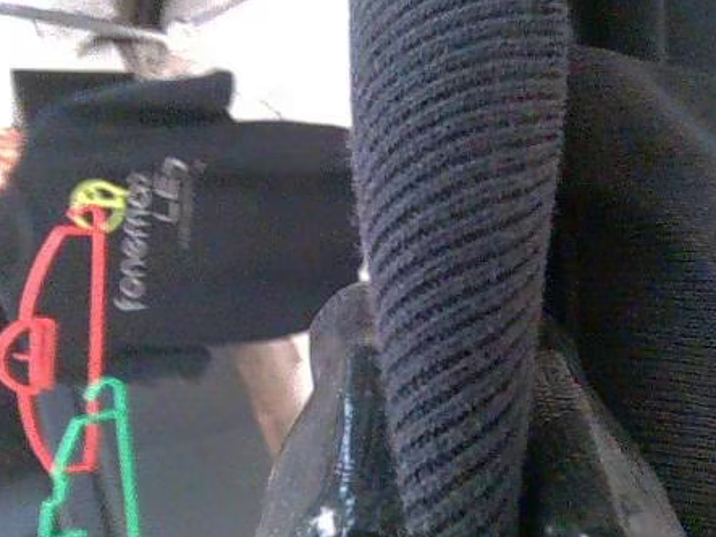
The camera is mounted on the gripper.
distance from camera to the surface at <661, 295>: 3.4 inches
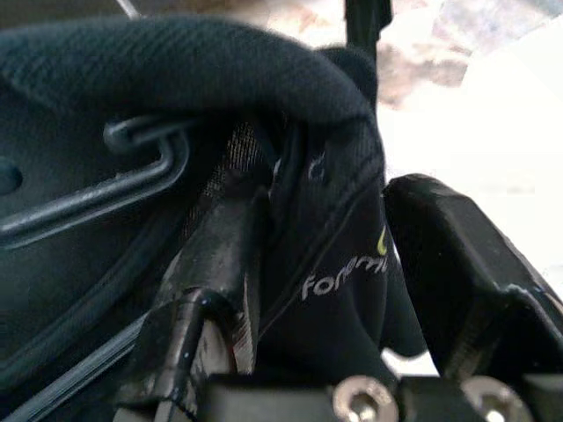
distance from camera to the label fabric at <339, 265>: 3.8 inches
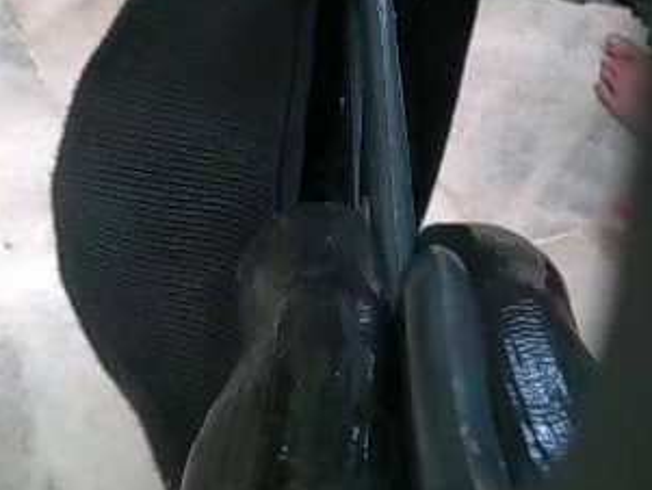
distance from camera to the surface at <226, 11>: 4.9 inches
